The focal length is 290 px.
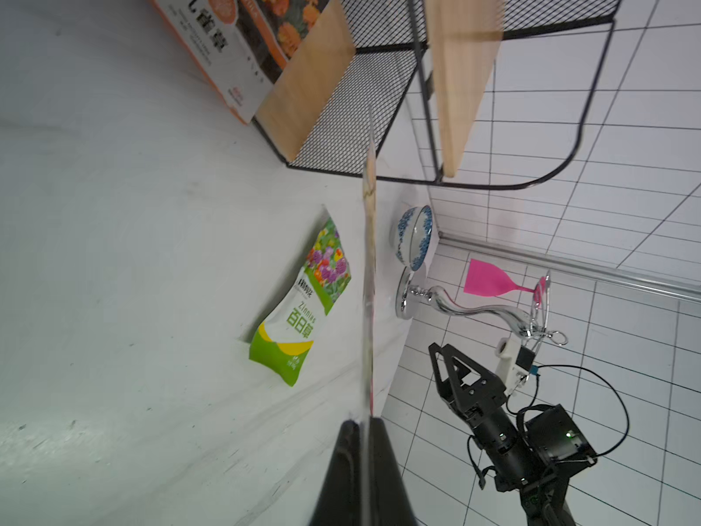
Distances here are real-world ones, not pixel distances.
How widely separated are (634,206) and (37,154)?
78.9 centimetres

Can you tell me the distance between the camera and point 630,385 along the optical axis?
0.672m

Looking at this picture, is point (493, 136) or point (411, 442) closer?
point (493, 136)

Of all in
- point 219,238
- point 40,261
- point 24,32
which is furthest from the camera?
point 219,238

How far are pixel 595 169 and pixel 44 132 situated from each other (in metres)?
0.684

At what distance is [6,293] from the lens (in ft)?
0.496

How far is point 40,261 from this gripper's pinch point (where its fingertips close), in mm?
187

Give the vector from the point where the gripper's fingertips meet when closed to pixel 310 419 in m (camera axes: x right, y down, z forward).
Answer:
(-0.068, 0.198, 0.403)

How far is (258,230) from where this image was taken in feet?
0.957

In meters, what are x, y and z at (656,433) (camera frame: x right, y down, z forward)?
(0.657, 0.343, 0.632)

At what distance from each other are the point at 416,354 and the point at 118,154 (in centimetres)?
81.4

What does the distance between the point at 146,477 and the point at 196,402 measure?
0.061 m

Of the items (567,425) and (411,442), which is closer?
(567,425)

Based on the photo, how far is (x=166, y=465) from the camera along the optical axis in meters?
0.262

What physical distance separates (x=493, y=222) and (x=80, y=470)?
2.656ft

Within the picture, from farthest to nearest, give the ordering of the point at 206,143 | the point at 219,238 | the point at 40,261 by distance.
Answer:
the point at 219,238
the point at 206,143
the point at 40,261

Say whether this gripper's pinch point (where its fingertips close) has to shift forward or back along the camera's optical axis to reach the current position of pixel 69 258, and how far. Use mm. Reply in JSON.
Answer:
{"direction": "forward", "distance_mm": 74}

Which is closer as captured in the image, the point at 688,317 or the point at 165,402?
the point at 165,402

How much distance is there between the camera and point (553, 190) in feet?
1.905

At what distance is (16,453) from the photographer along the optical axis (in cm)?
17.0

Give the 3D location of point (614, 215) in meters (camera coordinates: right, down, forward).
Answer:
(0.518, -0.088, 0.577)

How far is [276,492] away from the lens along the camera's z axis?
45.3 centimetres

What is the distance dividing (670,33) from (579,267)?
1.809 feet

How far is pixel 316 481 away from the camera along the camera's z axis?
0.583 meters

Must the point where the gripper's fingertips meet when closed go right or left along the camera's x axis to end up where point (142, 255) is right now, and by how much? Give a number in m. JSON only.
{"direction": "left", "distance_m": 0.144}

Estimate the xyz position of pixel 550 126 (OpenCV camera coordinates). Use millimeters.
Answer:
(317, -203, 468)

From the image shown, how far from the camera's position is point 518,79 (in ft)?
1.389
